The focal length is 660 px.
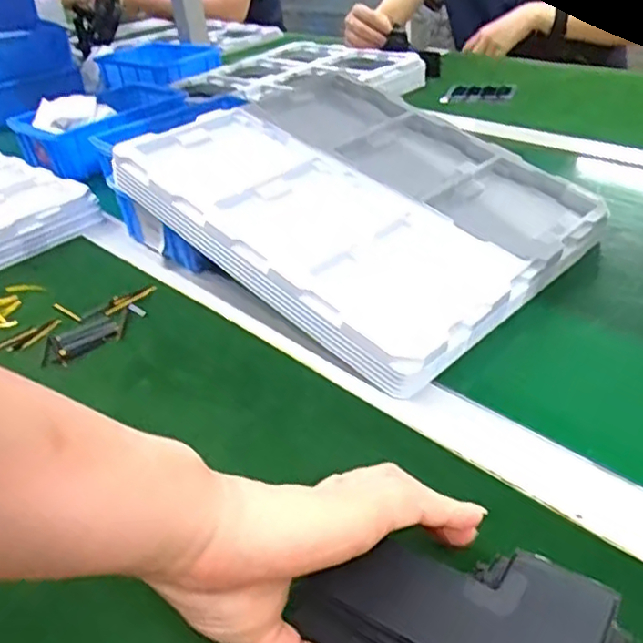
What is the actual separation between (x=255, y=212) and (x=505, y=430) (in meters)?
0.245

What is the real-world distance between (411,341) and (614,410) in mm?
155

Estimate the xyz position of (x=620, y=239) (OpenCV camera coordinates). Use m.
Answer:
(0.260, -0.071, 0.577)

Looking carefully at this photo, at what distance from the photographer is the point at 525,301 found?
50.1 centimetres

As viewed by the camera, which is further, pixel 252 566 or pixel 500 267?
pixel 500 267

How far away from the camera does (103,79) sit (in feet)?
3.737

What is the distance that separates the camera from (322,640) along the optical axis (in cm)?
27.3

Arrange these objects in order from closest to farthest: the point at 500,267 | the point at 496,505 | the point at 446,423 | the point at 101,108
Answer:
the point at 496,505
the point at 446,423
the point at 500,267
the point at 101,108

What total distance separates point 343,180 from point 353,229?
0.073 metres

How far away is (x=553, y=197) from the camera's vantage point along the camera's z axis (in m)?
0.566

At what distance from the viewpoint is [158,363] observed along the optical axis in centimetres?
48.4

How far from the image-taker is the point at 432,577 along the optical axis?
281 millimetres

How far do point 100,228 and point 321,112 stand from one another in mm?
254

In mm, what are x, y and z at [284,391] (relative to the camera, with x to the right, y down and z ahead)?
(-25, 47, 445)

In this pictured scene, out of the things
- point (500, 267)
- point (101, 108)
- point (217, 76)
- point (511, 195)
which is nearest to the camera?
point (500, 267)

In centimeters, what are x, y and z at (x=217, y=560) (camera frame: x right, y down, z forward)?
(-3.6, 8.2, 22.9)

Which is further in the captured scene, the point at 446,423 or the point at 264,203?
the point at 264,203

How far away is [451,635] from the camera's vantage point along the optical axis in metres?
0.269

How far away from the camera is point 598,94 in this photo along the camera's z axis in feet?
2.868

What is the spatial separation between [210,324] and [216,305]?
0.112 feet

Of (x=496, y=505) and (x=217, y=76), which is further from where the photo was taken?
(x=217, y=76)

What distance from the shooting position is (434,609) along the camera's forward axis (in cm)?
27.4

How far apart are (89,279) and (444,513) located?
1.519 feet
